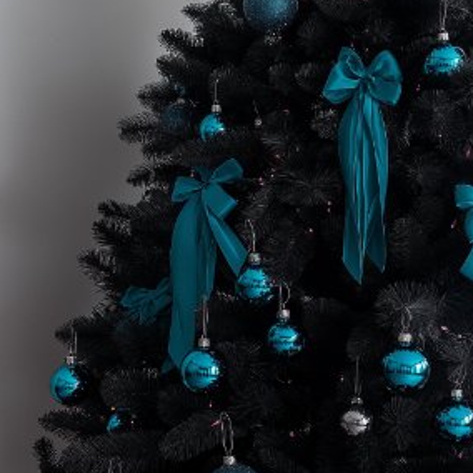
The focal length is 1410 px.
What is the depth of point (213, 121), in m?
2.807
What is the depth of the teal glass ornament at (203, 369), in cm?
260.4
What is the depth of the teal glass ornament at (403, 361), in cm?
250.2
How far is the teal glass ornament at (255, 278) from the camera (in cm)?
263.5
